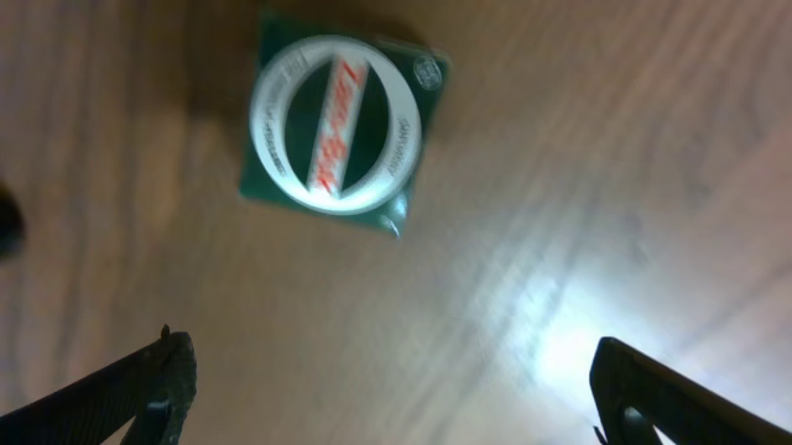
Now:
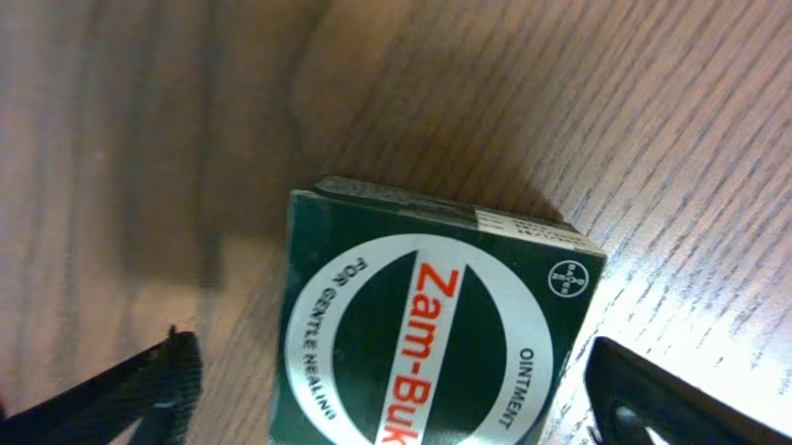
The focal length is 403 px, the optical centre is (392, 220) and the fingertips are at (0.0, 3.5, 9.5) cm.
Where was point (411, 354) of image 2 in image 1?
[335, 123]
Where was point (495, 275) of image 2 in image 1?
[385, 69]
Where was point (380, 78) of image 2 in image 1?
out of view
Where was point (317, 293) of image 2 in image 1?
[275, 78]
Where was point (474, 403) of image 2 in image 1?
[370, 151]
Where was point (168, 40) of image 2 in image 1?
out of view
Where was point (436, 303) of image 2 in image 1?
[350, 90]
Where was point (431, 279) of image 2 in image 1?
[346, 72]
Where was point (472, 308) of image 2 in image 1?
[371, 94]
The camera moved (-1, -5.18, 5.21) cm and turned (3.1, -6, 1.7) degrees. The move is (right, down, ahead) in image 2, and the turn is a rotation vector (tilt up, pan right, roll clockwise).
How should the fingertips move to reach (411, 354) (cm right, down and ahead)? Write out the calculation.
Same point in image 1: (335, 123)
Lens distortion: small
With the camera's turn undone = (335, 123) rotated by (-3.1, 6, -1.7) degrees = (376, 148)
Shift in y = 148 - 354 = -206 px
Pixels from centre = 148 - 220 = -72 px
Depth = (focal length × move down - pixels from centre × move ahead) / shift = (403 × (-5.18) - (-72) × 5.21) / (-206) = (-2087.54 - (-375.12)) / (-206) = -1712.42 / (-206) = 8.3 cm
Right of the camera = (x - centre x) × depth / focal length = (411 - 392) × 8.3 / 403 = 0.4 cm
Down from the camera = (y - centre y) × depth / focal length = (354 - 220) × 8.3 / 403 = 2.8 cm
From the fingertips = (right, down, depth) - fingertips = (0.4, 2.8, 8.3) - (0.0, 3.5, 9.5) = (0.4, -0.7, -1.2) cm
Between the fingers? maybe
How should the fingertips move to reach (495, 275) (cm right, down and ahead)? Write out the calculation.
Same point in image 1: (385, 69)
Lens distortion: small
With the camera's turn undone = (385, 69) rotated by (-3.1, 6, -1.7) degrees = (423, 93)
Shift in y = 93 - 275 = -182 px
Pixels from centre = 93 - 220 = -127 px
Depth = (focal length × move down - pixels from centre × move ahead) / shift = (403 × (-5.18) - (-127) × 5.21) / (-182) = (-2087.54 - (-661.67)) / (-182) = -1425.87 / (-182) = 7.8 cm
Right of the camera = (x - centre x) × depth / focal length = (495 - 392) × 7.8 / 403 = 2.0 cm
Down from the camera = (y - centre y) × depth / focal length = (275 - 220) × 7.8 / 403 = 1.1 cm
From the fingertips = (right, down, depth) - fingertips = (2.0, 1.1, 7.8) - (0.0, 3.5, 9.5) = (2.0, -2.4, -1.7) cm
Between the fingers? no
